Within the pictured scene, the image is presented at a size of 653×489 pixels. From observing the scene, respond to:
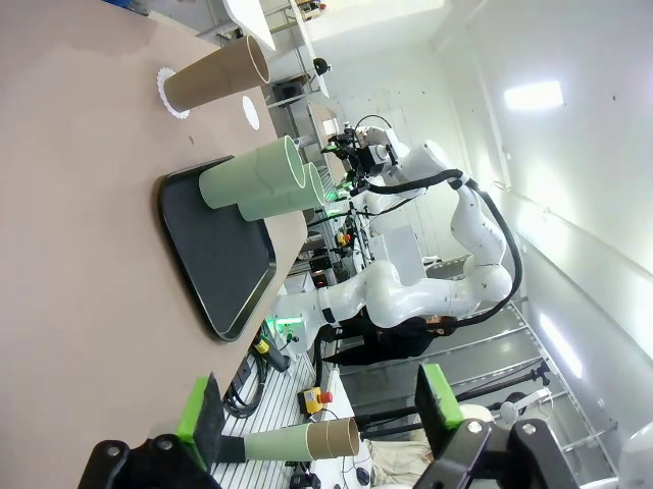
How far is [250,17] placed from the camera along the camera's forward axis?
1242 millimetres

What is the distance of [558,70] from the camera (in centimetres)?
228.6

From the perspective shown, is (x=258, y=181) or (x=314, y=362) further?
(x=314, y=362)

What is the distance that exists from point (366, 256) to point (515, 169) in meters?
2.202

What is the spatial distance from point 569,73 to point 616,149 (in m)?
0.702

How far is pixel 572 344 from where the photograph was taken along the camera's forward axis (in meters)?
3.174

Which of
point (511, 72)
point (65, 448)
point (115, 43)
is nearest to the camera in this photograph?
point (65, 448)

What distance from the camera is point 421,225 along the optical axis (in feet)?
17.541

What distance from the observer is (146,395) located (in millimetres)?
341

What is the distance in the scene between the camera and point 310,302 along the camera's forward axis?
1.082 meters

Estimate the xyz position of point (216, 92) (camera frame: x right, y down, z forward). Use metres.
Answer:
(-0.166, -0.239, 0.520)

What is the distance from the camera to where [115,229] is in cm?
36.5

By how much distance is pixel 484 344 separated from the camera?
153.32 inches

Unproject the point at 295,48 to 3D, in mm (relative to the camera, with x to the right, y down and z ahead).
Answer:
(-312, -2141, 3577)

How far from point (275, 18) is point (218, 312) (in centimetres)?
399.3

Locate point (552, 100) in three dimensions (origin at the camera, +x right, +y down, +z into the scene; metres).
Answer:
(1.888, -1.221, 2.489)

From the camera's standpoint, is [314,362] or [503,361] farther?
[503,361]

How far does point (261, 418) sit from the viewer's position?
0.849m

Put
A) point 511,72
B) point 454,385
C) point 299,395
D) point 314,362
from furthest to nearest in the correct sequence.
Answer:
point 454,385, point 511,72, point 314,362, point 299,395

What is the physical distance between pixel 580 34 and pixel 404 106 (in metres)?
3.438

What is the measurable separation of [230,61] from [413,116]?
521.1cm

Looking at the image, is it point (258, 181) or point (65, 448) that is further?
point (258, 181)

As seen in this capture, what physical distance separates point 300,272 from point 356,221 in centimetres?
64.4
